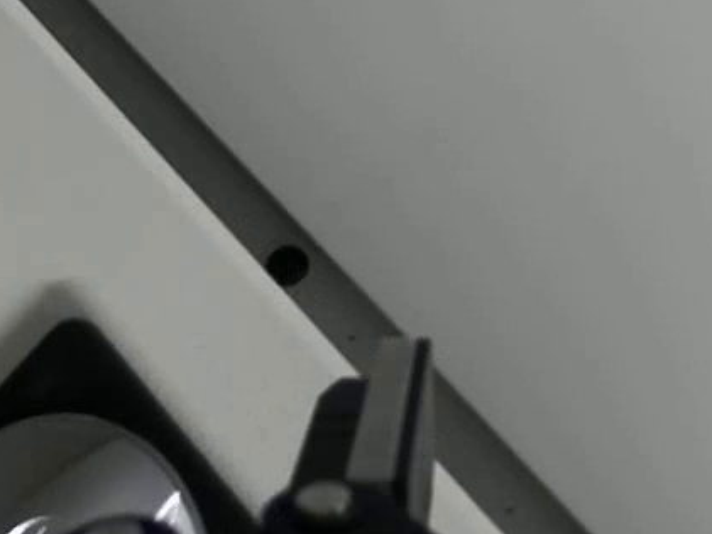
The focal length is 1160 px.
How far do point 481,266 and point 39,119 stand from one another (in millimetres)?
160

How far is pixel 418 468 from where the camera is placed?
0.134m

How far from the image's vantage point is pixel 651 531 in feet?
1.137

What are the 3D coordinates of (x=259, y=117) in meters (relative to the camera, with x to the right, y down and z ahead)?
(-0.033, -0.053, 0.418)

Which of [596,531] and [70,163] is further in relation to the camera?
[596,531]

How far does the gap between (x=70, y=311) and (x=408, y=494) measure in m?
0.155

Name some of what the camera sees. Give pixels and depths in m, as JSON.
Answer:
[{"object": "black square plate", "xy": [90, 365], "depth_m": 0.258}]

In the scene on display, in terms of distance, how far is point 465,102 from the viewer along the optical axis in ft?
1.322

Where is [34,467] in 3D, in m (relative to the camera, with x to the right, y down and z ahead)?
(-0.066, 0.042, 0.255)

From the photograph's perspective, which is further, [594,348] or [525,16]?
[525,16]

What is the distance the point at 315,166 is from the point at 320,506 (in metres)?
0.299

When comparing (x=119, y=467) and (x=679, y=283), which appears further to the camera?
(x=679, y=283)

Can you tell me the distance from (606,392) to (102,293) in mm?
171

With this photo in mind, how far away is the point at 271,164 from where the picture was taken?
16.21 inches

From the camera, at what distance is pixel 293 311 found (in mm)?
255

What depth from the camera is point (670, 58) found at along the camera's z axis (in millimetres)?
391

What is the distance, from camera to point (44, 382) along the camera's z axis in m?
0.260

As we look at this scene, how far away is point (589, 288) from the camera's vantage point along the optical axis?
0.374 metres
